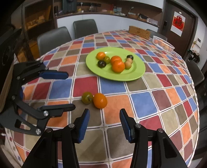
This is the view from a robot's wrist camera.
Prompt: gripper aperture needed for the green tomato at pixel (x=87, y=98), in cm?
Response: That'd be about 2.7 cm.

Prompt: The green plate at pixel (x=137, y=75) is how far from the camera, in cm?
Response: Roughly 22.9 cm.

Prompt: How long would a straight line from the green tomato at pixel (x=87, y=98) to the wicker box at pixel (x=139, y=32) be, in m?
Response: 0.908 m

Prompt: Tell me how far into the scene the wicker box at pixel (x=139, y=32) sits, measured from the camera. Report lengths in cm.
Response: It's about 64.8 cm away.

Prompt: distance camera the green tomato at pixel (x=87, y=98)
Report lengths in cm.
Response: 16.8 cm from the camera.

